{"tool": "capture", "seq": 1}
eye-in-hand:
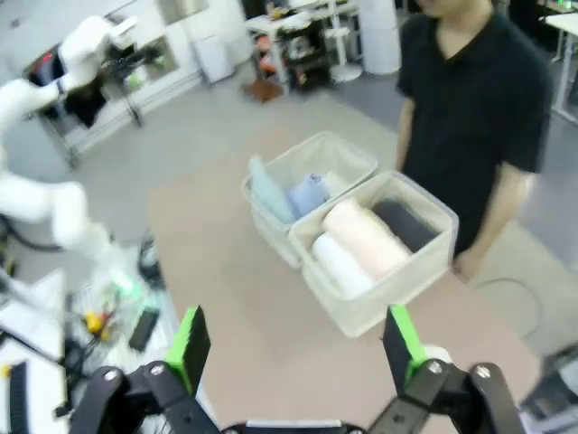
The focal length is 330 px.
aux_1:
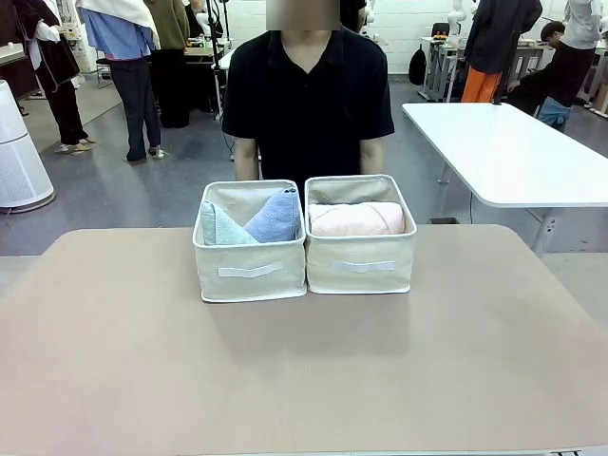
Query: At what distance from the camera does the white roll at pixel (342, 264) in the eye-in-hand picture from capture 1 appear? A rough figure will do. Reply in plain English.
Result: Close to 0.7 m.
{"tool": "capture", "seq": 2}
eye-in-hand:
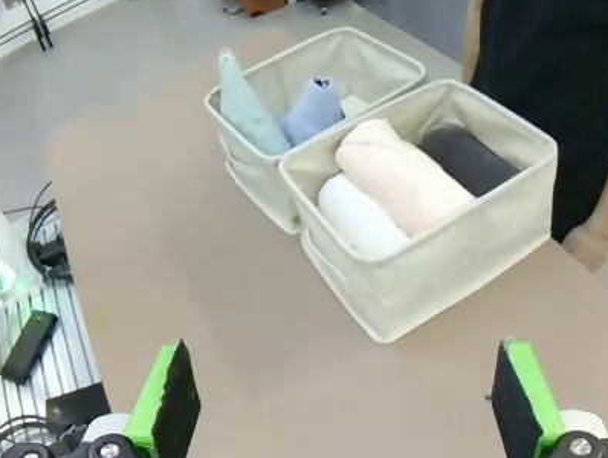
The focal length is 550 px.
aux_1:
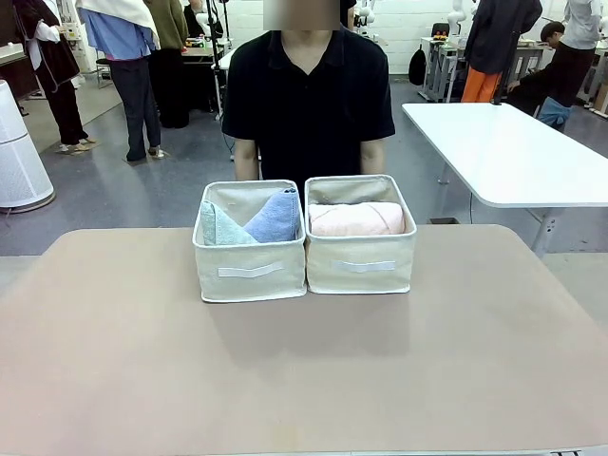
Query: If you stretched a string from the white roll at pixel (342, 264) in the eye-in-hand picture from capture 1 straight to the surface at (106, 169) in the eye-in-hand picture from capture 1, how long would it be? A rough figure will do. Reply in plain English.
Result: Just about 3.4 m.
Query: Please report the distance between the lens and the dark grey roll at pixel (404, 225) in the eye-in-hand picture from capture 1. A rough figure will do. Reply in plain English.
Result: About 0.7 m.
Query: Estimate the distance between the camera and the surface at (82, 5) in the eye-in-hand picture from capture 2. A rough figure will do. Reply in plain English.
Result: 3.8 m from the camera.
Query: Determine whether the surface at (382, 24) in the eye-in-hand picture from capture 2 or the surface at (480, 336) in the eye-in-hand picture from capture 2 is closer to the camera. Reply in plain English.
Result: The closer one is the surface at (480, 336) in the eye-in-hand picture from capture 2.
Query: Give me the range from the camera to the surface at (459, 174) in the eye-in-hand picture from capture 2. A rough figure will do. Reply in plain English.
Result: That's 0.7 m.
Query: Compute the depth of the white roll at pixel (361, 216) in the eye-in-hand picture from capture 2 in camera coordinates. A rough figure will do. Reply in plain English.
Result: Its depth is about 0.7 m.
